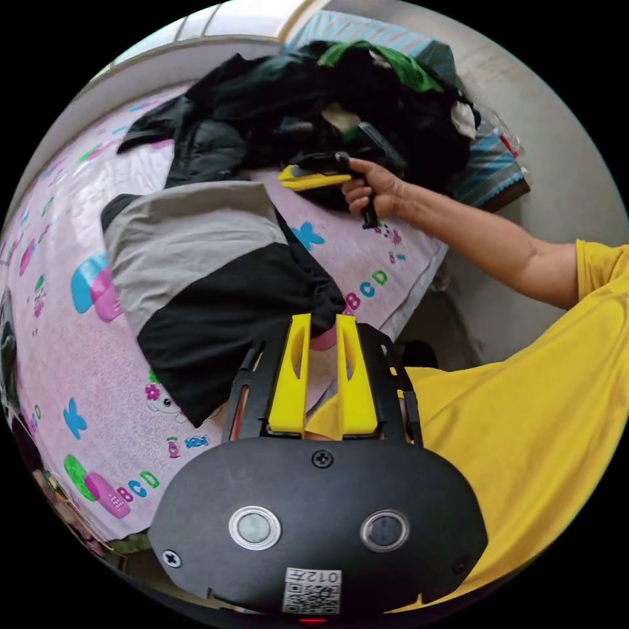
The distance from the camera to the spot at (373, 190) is 258 mm.
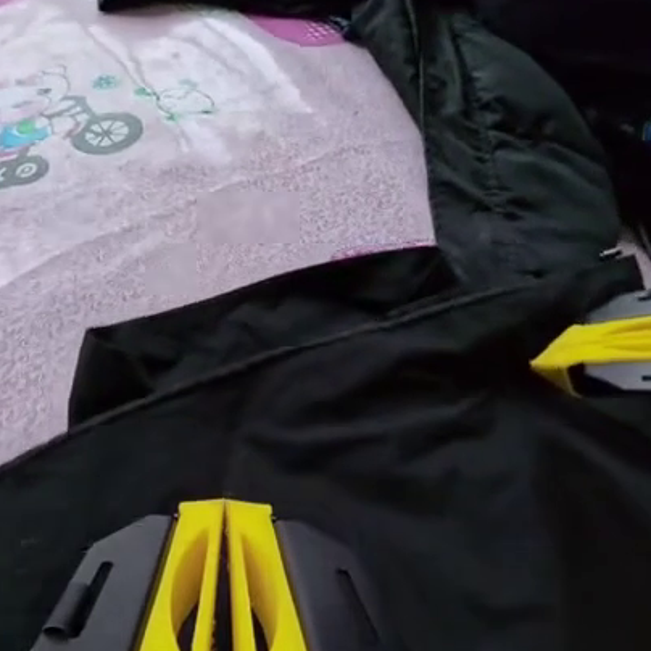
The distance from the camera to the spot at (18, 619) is 140 mm.
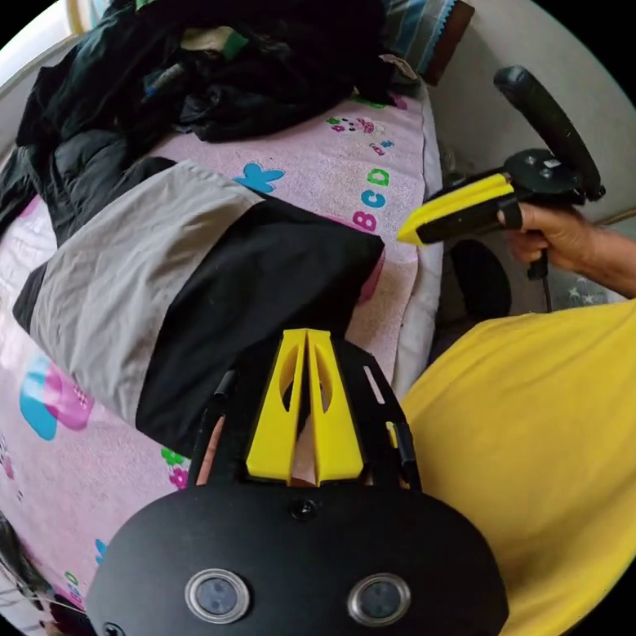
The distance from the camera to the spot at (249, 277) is 223 mm.
